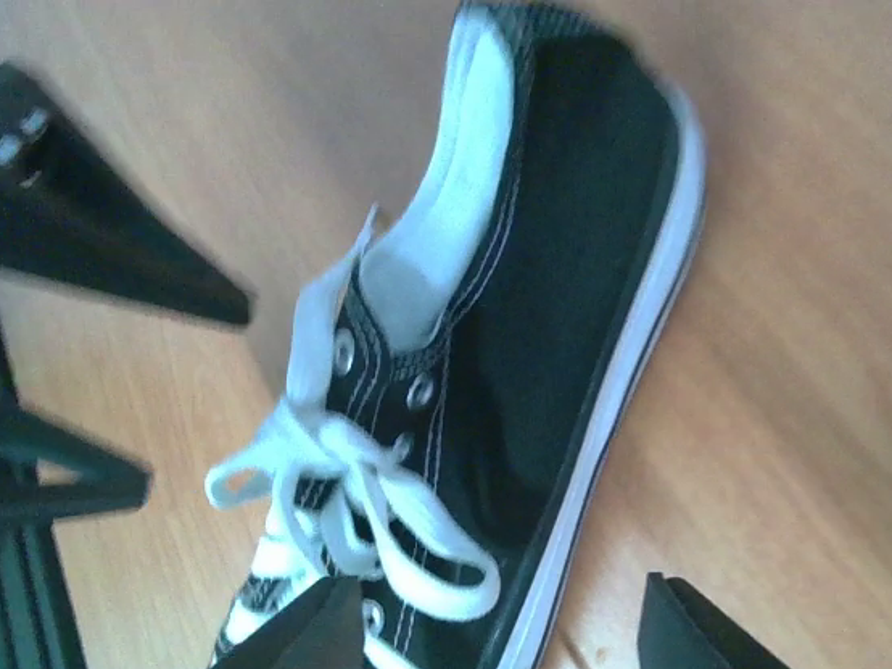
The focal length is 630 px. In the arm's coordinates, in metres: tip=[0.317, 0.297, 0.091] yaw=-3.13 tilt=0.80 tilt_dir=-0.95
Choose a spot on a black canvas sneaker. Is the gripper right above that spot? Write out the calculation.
Black canvas sneaker: at (472, 347)
Going straight down, the gripper lands at: (660, 564)
Error right in the picture ≈ -0.037 m
Error up in the picture ≈ 0.055 m
Picture right, in the arm's axes = (cos(yaw), sin(yaw)) = (cos(-3.13), sin(-3.13)) = (-1.000, -0.012)
Picture up, in the arm's axes = (-sin(yaw), cos(yaw)) = (0.012, -1.000)
Move = error right * picture right + error up * picture up = -0.037 * (-1.000, -0.012) + 0.055 * (0.012, -1.000) = (0.038, -0.055) m
Goal = tip + move = (0.317, 0.297) + (0.038, -0.055) = (0.355, 0.242) m
Distance to move = sqrt(0.038^2 + (-0.055)^2) = 0.067 m
Lined up (within 0.02 m)? 0.067 >= 0.02, so no
